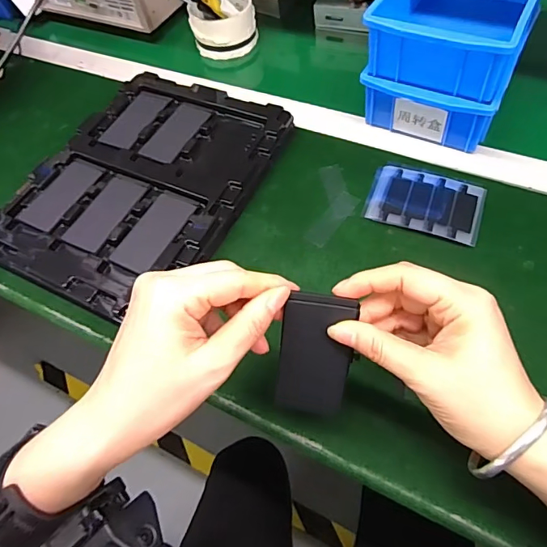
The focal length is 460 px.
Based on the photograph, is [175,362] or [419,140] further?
[419,140]

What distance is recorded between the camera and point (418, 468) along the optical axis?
12.82 inches

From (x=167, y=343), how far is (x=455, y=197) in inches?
12.38

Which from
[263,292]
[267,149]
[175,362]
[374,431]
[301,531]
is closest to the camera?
[175,362]

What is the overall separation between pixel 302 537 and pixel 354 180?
2.607 ft

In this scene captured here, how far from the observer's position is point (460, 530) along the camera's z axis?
1.007 feet

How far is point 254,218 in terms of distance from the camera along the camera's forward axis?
449 mm

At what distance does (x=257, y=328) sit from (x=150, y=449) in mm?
943

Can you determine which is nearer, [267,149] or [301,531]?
[267,149]

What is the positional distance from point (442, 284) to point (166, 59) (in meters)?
0.57

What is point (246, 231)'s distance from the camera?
17.43 inches

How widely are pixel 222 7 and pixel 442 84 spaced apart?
0.30m

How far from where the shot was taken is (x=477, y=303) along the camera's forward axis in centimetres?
23.6

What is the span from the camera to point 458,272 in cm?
39.1

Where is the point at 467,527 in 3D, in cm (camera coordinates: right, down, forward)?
(12.4, 15.9, 30.5)

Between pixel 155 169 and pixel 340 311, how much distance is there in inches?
11.25

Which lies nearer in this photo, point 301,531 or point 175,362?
point 175,362

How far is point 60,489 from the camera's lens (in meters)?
0.24

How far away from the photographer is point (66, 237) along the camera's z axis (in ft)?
1.44

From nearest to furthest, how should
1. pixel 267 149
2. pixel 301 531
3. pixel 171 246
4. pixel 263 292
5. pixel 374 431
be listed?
pixel 263 292 → pixel 374 431 → pixel 171 246 → pixel 267 149 → pixel 301 531

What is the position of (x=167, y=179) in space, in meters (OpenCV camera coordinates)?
(-0.108, -0.100, 0.461)

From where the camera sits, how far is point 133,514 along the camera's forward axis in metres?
0.27

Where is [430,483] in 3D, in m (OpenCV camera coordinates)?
(0.106, 0.138, 0.320)
